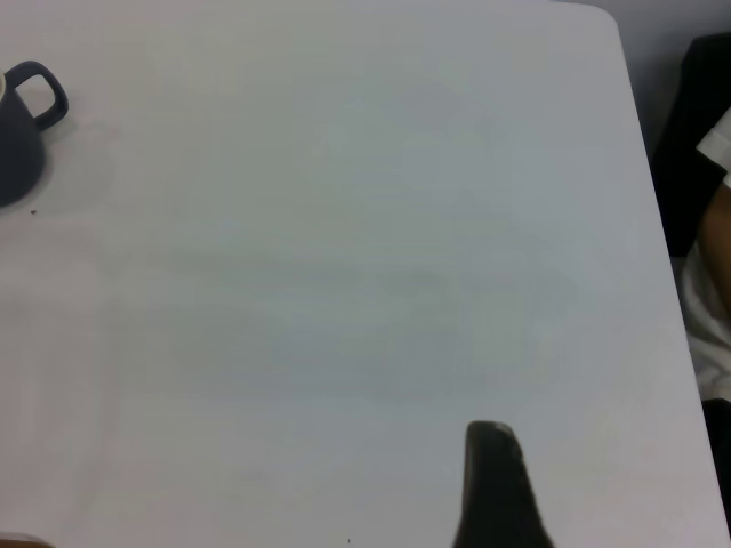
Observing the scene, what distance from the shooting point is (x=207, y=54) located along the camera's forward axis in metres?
0.651

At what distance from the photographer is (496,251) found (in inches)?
21.98

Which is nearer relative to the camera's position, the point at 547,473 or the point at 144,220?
the point at 547,473

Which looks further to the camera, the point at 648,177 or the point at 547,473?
the point at 648,177

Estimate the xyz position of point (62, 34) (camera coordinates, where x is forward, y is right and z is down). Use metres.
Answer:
(0.651, -0.276, -0.228)

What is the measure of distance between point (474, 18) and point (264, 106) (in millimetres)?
240

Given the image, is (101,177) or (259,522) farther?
(101,177)

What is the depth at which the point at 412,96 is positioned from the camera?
25.21 inches

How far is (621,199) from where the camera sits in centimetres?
59.4

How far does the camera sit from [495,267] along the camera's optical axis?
1.806ft

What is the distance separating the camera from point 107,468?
0.452 metres

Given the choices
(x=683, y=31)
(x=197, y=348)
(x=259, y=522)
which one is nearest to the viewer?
(x=259, y=522)

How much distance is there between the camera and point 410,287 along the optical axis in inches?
21.12

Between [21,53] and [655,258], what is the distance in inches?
22.89

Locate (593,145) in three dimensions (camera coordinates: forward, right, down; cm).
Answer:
(62.3, 20.8, -12.0)

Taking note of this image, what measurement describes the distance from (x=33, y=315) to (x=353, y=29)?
396 millimetres

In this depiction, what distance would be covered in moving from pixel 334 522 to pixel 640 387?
240 mm

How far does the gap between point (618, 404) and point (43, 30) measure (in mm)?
596

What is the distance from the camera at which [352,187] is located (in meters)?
0.582

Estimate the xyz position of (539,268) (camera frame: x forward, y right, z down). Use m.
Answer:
(0.553, 0.143, -0.009)

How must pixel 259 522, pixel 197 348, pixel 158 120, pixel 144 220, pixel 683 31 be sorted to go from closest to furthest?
1. pixel 259 522
2. pixel 197 348
3. pixel 144 220
4. pixel 158 120
5. pixel 683 31

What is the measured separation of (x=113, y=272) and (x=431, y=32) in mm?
383

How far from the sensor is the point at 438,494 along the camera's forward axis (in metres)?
0.457
